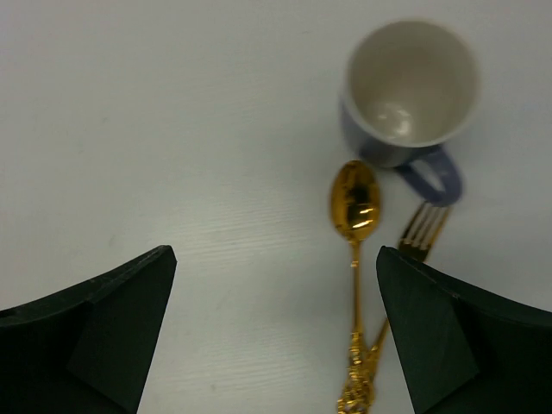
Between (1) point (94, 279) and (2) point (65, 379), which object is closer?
(2) point (65, 379)

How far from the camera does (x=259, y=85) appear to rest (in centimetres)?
31.6

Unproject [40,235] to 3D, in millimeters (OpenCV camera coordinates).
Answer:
(-225, 28, 326)

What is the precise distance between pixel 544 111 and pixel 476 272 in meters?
0.15

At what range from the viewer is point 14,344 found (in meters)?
0.06

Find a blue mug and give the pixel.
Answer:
(410, 82)

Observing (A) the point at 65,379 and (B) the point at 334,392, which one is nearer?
(A) the point at 65,379

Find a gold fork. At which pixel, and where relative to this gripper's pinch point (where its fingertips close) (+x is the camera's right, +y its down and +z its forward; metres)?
(423, 228), offset (0.126, -0.001, 0.134)

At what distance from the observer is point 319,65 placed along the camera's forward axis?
0.31 metres

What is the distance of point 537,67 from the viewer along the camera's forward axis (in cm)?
29.0

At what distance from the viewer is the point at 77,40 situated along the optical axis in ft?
1.13

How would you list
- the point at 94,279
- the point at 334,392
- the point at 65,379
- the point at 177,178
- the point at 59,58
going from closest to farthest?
the point at 65,379
the point at 94,279
the point at 334,392
the point at 177,178
the point at 59,58

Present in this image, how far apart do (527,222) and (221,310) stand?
0.873 ft

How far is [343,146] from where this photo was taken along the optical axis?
30.0 centimetres

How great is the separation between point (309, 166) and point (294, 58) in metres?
0.10

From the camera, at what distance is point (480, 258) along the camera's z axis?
0.28m

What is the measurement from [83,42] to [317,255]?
0.32 meters

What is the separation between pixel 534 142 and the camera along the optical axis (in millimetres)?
282

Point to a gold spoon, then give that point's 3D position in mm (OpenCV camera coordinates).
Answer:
(354, 207), at (68, 1, 282)

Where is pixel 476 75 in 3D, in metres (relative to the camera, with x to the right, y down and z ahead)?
(0.127, -0.081, 0.209)
